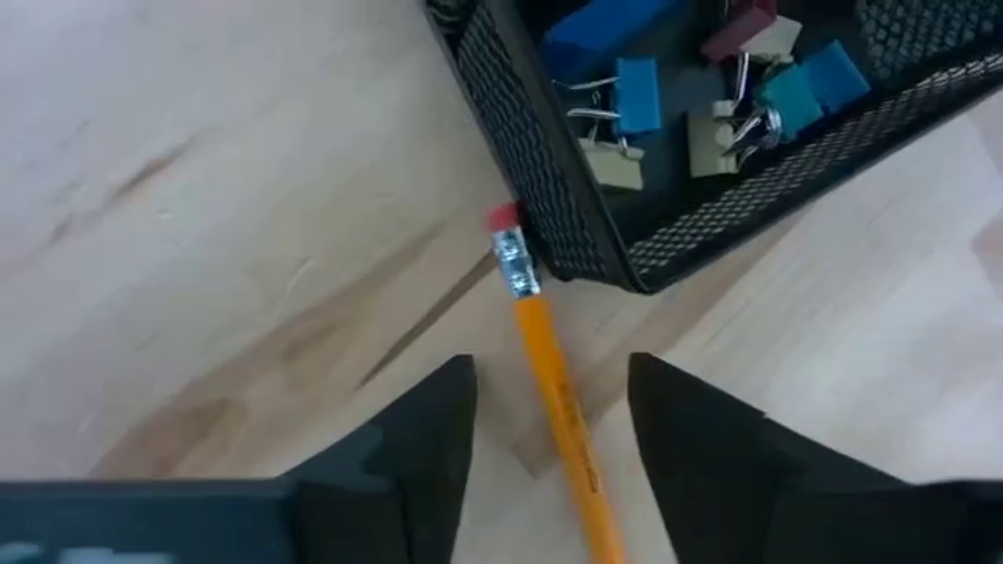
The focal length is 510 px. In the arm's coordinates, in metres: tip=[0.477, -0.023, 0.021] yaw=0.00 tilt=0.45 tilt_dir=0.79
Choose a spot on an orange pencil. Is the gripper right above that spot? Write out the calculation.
Orange pencil: pixel (535, 320)
Where the gripper would land: (547, 372)
Offset right in the image ≈ -0.003 m
Offset up in the image ≈ 0.012 m
Image right, in the arm's axes = (cos(yaw), sin(yaw)) = (cos(0.00), sin(0.00)) = (1.000, 0.000)
Image up, in the arm's axes = (-sin(yaw), cos(yaw)) = (0.000, 1.000)
Move = offset right · image right + offset up · image up = -0.003 · (1.000, 0.000) + 0.012 · (0.000, 1.000) = (-0.003, 0.012) m
New position = tip + move = (0.477, -0.023) + (-0.003, 0.012) = (0.474, -0.011) m
Distance to move = √((-0.003)² + 0.012²) = 0.012 m
Lined up (within 0.02 m)? 0.012 < 0.02, so yes
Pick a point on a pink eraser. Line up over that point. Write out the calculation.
Pink eraser: pixel (503, 218)
Where the gripper would land: (547, 372)
Offset right in the image ≈ -0.010 m
Offset up in the image ≈ 0.034 m
Image right, in the arm's axes = (cos(yaw), sin(yaw)) = (cos(0.00), sin(0.00)) = (1.000, 0.000)
Image up, in the arm's axes = (-sin(yaw), cos(yaw)) = (0.000, 1.000)
Move = offset right · image right + offset up · image up = -0.010 · (1.000, 0.000) + 0.034 · (0.000, 1.000) = (-0.010, 0.034) m
New position = tip + move = (0.477, -0.023) + (-0.010, 0.034) = (0.467, 0.011) m
Distance to move = √((-0.010)² + 0.034²) = 0.035 m
Lined up to begin with (within 0.02 m)? 0.035 ≥ 0.02, so no
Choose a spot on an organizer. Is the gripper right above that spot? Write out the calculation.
Organizer: pixel (942, 55)
Where the gripper would land: (547, 372)
Offset right in the image ≈ 0.095 m
Offset up in the image ≈ 0.074 m
Image right, in the arm's axes = (cos(yaw), sin(yaw)) = (cos(0.00), sin(0.00)) = (1.000, 0.000)
Image up, in the arm's axes = (-sin(yaw), cos(yaw)) = (0.000, 1.000)
Move = offset right · image right + offset up · image up = 0.095 · (1.000, 0.000) + 0.074 · (0.000, 1.000) = (0.095, 0.074) m
New position = tip + move = (0.477, -0.023) + (0.095, 0.074) = (0.572, 0.051) m
Distance to move = √(0.095² + 0.074²) = 0.120 m
Lined up (within 0.02 m)? 0.120 ≥ 0.02, so no
